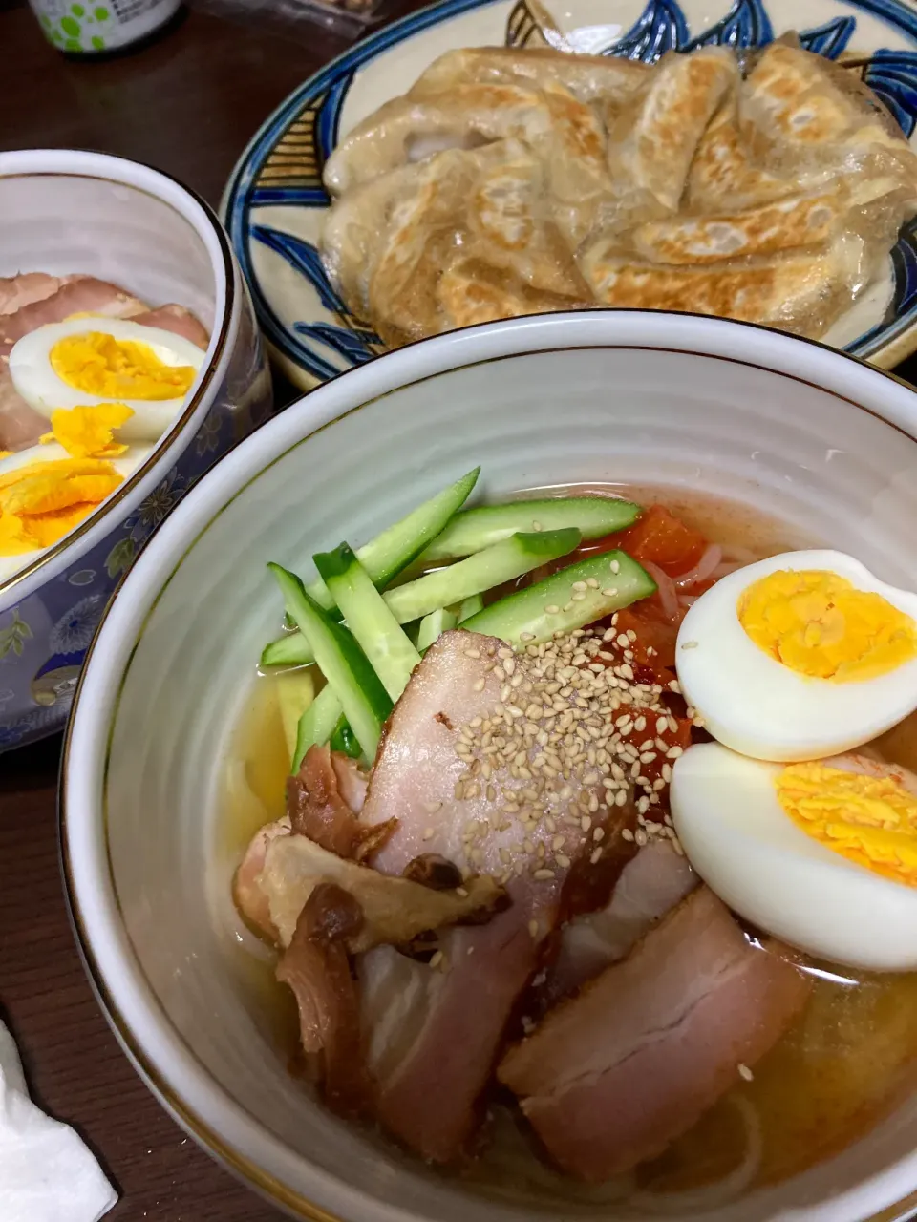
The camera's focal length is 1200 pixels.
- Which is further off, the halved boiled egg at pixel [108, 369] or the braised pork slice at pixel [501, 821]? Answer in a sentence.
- Of the halved boiled egg at pixel [108, 369] and the braised pork slice at pixel [501, 821], the camera is farther from the halved boiled egg.
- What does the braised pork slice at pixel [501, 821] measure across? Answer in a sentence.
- The physical width of the braised pork slice at pixel [501, 821] comes out to 4.8 cm.
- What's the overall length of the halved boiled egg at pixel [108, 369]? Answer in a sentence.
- The estimated length of the halved boiled egg at pixel [108, 369] is 4.7 cm.
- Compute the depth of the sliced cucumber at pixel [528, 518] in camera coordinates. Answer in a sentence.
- Along the camera's viewing axis, the sliced cucumber at pixel [528, 518] is 26.6 cm out.
